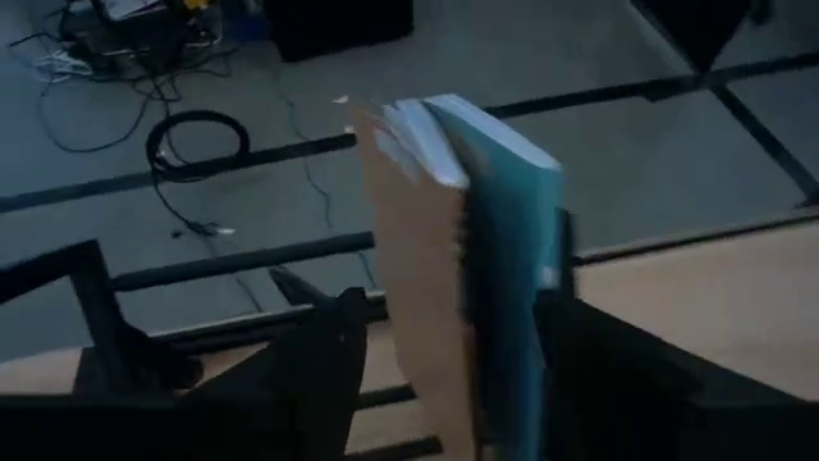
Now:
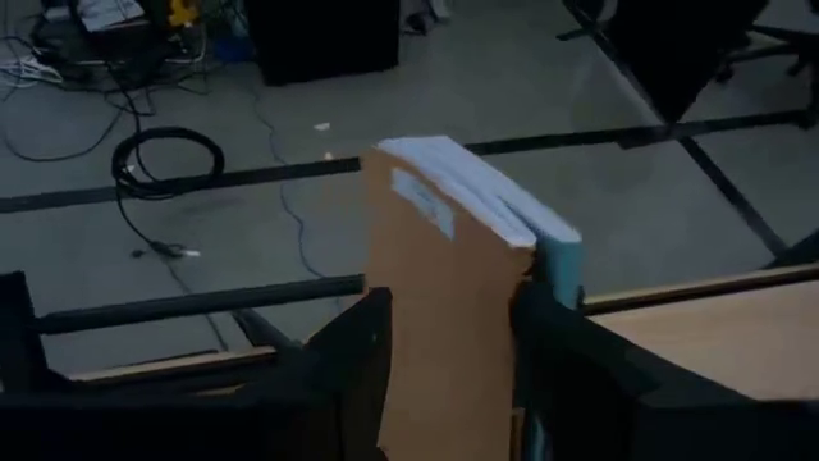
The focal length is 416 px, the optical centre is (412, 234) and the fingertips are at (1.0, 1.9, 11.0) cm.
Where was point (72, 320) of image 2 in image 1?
[141, 281]
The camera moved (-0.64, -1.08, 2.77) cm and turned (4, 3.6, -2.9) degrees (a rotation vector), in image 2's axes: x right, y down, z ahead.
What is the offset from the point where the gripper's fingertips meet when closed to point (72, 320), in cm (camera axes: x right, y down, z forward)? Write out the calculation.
Same point in image 1: (141, 281)
Lens distortion: small
With the camera's turn undone = (141, 281) rotated by (-4, -3.6, 2.9) degrees = (96, 298)
Parallax in x = 96 − 72 = 24 px
Pixels from centre = 96 − 412 = -316 px
Depth = (focal length × move right − pixels from centre × move ahead) ÷ parallax = (416 × (-0.64) − (-316) × 2.77) ÷ 24 = (-266.24 − (-875.32)) ÷ 24 = 609.08 ÷ 24 = 25.4 cm
Right of the camera ≈ -21.1 cm
Down from the camera ≈ 5.4 cm
Offset = (right, down, depth) − fingertips = (-21.1, 5.4, 25.4) − (1.0, 1.9, 11.0) = (-22.1, 3.5, 14.4) cm
Would the fingertips close on that exact spot? no
